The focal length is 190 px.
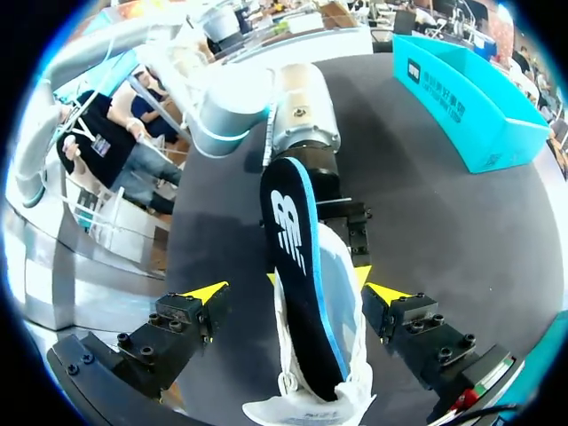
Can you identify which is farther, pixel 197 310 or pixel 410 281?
pixel 410 281

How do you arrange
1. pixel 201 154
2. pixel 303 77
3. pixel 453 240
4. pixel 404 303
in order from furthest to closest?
pixel 201 154 → pixel 303 77 → pixel 453 240 → pixel 404 303

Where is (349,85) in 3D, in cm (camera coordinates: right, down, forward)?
(13.8, -35.1, 38.9)

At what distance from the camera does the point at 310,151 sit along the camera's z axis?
6.20 inches

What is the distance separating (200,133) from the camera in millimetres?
262

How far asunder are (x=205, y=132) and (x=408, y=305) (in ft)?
1.060

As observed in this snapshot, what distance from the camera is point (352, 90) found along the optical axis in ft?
1.239

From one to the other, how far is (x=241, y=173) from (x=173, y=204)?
124.0 cm

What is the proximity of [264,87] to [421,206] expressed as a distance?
29.1cm

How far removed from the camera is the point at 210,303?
85mm

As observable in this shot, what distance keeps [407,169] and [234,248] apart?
1.042ft

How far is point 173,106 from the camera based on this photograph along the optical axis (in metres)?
1.260

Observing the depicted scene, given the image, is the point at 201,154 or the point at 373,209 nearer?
the point at 373,209

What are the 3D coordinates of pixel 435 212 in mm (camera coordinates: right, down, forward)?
(206, -8, 223)

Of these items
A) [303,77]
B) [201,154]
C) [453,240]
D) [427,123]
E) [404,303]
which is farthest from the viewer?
[201,154]

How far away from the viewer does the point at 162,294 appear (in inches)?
21.39

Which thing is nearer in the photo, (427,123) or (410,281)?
(410,281)

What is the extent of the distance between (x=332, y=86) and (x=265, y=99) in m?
0.290

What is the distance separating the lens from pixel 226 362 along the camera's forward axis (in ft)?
0.739

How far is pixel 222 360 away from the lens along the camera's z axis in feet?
0.748

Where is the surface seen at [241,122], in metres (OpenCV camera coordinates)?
(-0.080, -0.141, 0.239)

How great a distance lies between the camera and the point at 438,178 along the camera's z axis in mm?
238

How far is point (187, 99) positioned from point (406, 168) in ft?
1.328
